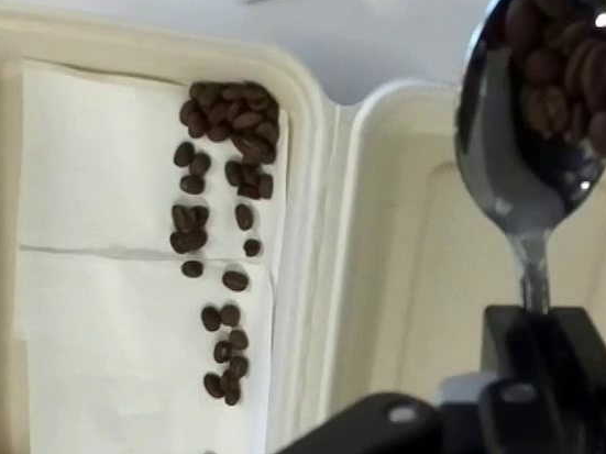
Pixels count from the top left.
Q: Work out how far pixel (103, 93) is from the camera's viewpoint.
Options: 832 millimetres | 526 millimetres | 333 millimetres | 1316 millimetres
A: 333 millimetres
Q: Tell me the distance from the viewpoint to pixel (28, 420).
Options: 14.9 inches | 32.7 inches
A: 14.9 inches
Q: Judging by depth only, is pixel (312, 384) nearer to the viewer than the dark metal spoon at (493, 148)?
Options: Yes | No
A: No
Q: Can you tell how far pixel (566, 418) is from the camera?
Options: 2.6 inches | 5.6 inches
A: 5.6 inches
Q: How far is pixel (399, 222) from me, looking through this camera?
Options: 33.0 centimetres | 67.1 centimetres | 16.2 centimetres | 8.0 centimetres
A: 33.0 centimetres
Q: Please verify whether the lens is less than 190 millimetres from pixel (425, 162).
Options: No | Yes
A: No
